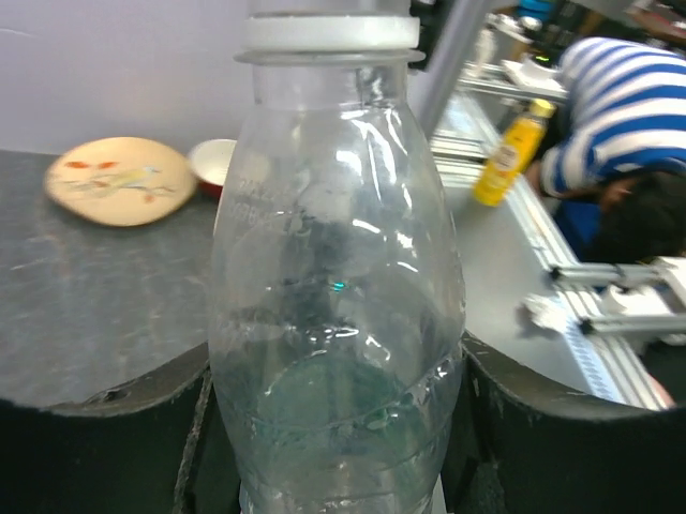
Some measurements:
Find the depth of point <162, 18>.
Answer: Around 23.4in.
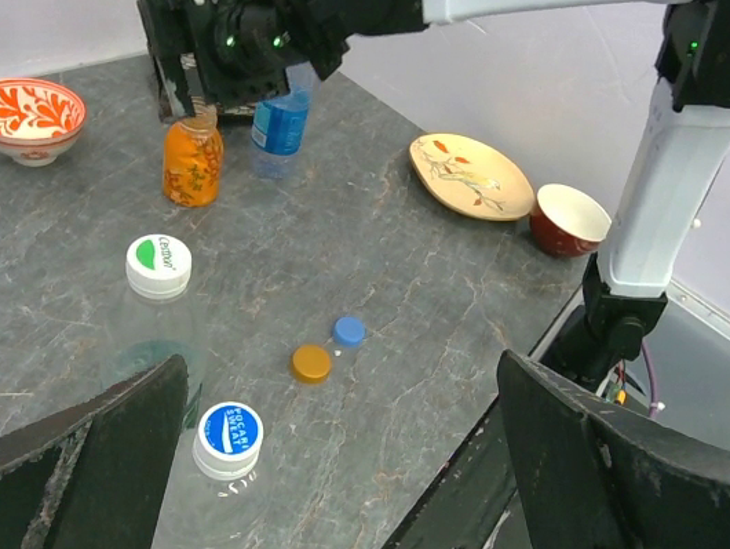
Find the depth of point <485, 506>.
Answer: Around 19.0in.
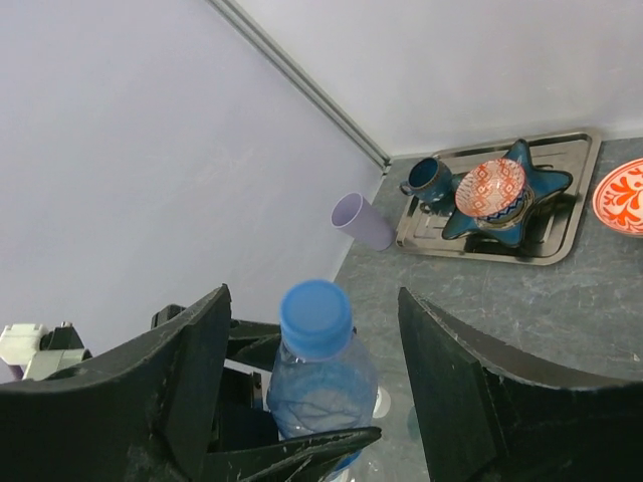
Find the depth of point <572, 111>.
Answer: Around 25.3in.
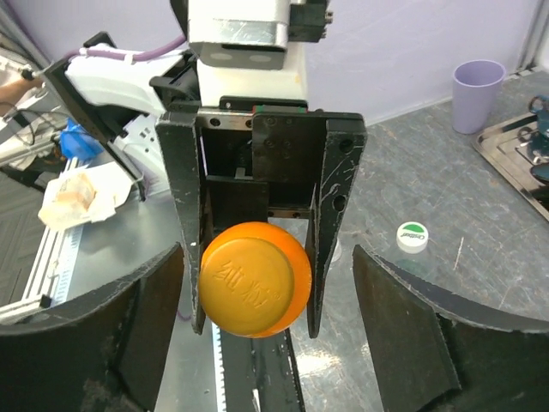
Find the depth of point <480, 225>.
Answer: Around 23.0in.
